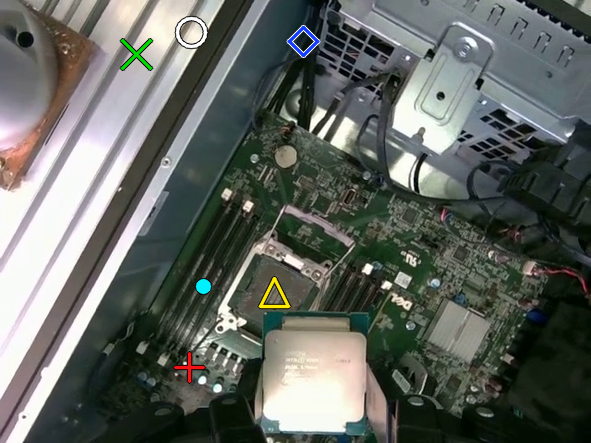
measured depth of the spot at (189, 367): 323 mm
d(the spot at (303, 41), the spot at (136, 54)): 159 mm
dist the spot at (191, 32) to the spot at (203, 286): 240 mm
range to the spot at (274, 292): 324 mm
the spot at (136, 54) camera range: 344 mm
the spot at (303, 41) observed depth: 325 mm
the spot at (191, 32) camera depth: 347 mm
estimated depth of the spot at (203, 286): 321 mm
